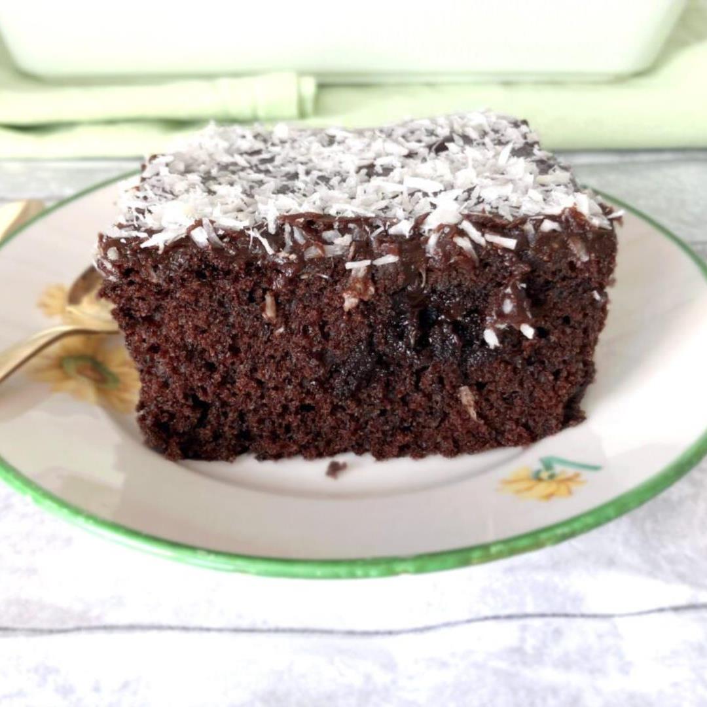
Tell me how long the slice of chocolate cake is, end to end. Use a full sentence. The real-world length of the slice of chocolate cake comes to approximately 78 mm.
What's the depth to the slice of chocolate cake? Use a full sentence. The z-distance from the camera to the slice of chocolate cake is 180 mm.
